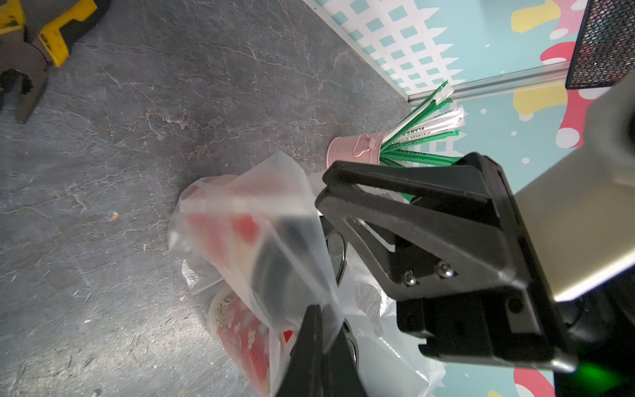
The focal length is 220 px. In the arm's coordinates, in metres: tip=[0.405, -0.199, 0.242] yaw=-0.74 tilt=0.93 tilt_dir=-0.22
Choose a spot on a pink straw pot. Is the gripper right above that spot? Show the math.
Pink straw pot: pixel (358, 149)
Going straight down, the gripper lands at: (163, 235)
Offset right in the picture ≈ 0.270 m
Offset up in the picture ≈ 0.105 m
Picture right, in the arm's axes = (cos(yaw), sin(yaw)) = (cos(-0.74), sin(-0.74)) = (0.738, -0.674)
Picture up, in the arm's axes = (-sin(yaw), cos(yaw)) = (0.674, 0.738)
Move = offset right × picture right + offset up × picture up = 0.270 × (0.738, -0.674) + 0.105 × (0.674, 0.738) = (0.270, -0.104) m
Target = tip + move = (0.405, -0.199) + (0.270, -0.104) = (0.675, -0.303) m
Length of the move = √(0.270² + (-0.104)²) = 0.289 m
Lined up (within 0.02 m)? 0.289 ≥ 0.02, so no
